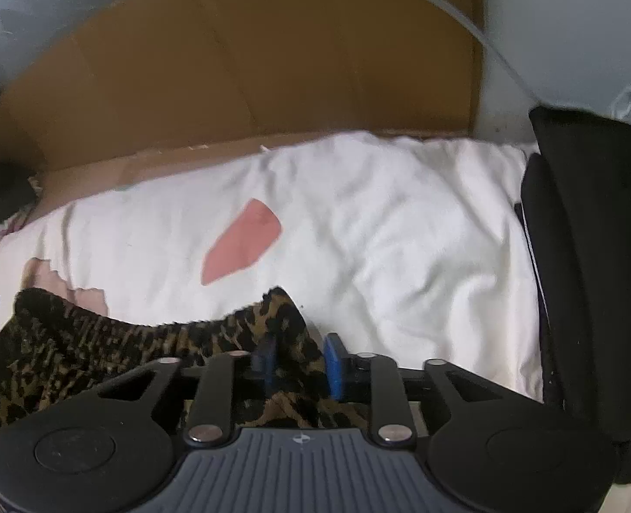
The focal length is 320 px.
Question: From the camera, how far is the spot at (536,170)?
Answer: Approximately 19.9 centimetres.

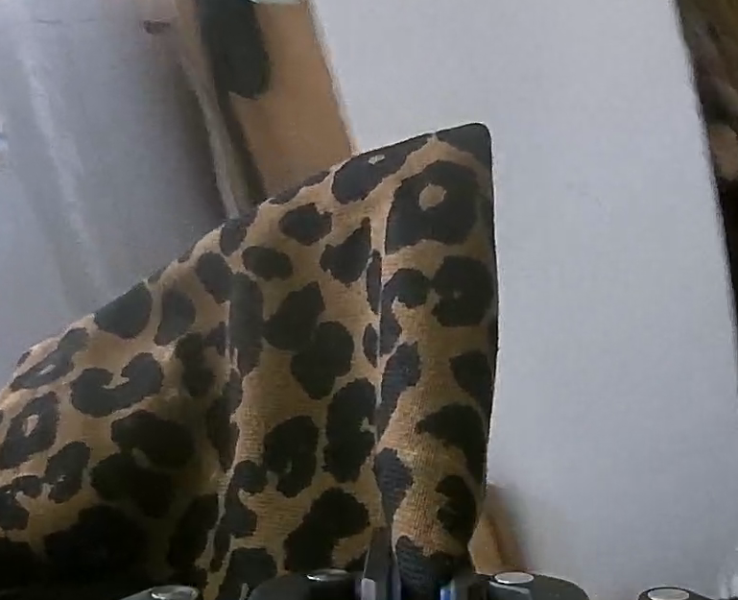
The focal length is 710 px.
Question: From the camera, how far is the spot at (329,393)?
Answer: Approximately 15.8 centimetres.

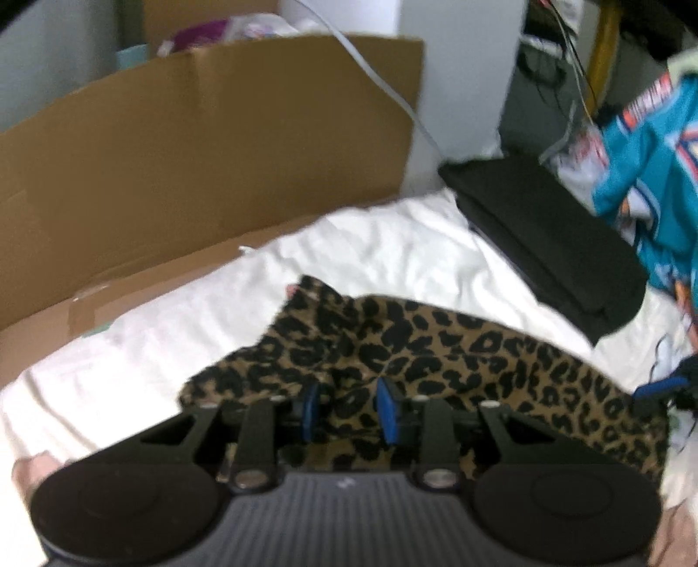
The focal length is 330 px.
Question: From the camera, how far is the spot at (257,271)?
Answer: Approximately 29.6 centimetres.

